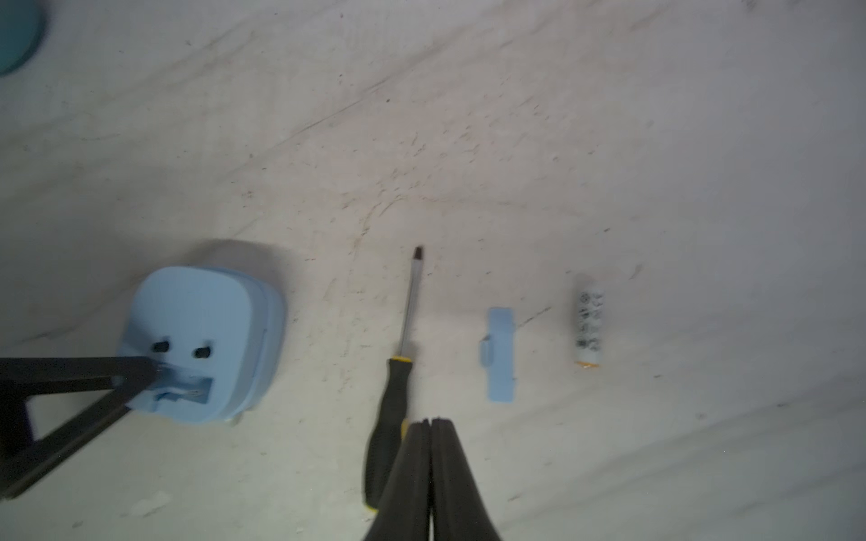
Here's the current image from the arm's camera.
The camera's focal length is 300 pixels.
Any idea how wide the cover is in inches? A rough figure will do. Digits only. 1
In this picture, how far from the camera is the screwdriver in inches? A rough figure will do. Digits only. 8
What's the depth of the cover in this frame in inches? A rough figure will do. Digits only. 8
